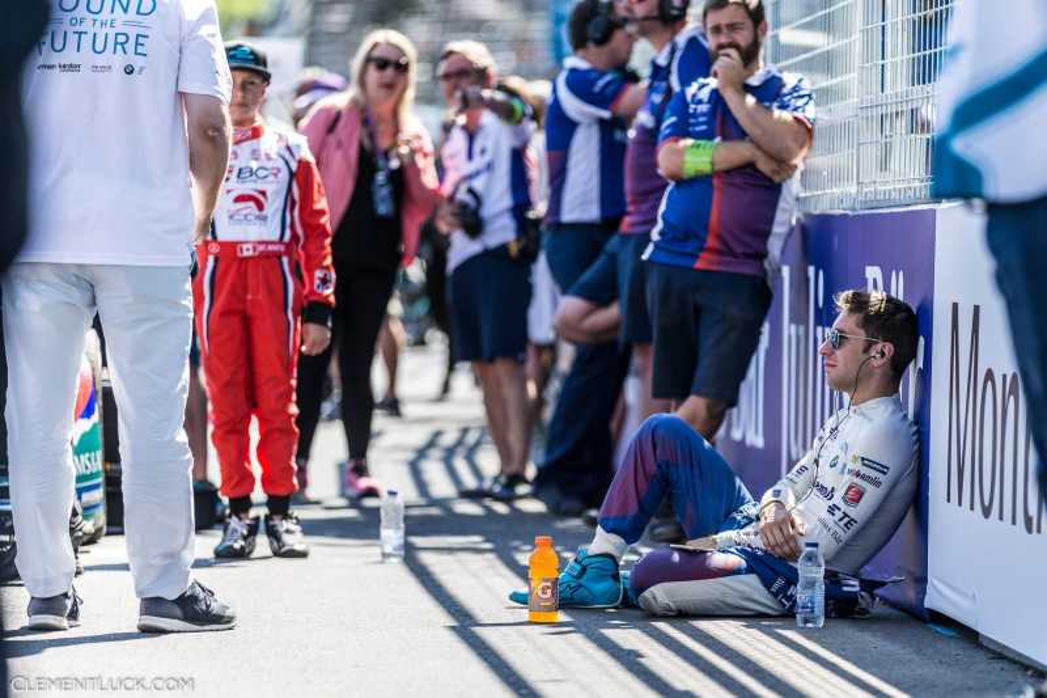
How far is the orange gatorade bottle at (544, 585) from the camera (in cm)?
1223.4
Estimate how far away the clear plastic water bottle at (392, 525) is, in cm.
1532.4
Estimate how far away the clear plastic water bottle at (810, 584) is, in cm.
1210.9
